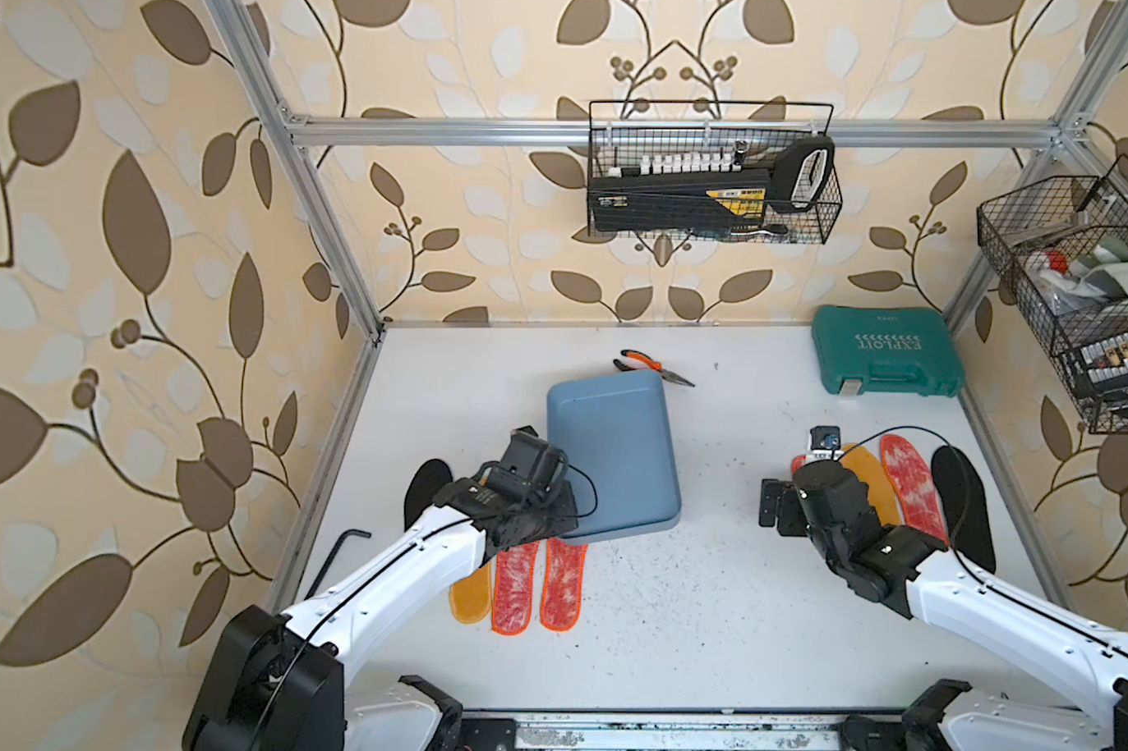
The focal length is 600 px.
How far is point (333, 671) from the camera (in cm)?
41.8
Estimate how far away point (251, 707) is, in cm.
44.5
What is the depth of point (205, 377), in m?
0.791
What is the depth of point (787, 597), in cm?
88.6
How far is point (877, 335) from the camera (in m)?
1.144
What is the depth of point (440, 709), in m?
0.644
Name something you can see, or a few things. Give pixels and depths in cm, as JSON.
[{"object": "green tool case", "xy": [860, 350], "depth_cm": 112.9}]
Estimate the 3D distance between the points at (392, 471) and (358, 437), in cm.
11.0
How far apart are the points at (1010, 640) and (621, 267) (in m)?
0.848
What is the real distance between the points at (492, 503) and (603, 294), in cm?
67.7
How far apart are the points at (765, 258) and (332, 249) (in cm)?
80.4
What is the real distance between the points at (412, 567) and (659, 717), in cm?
44.5
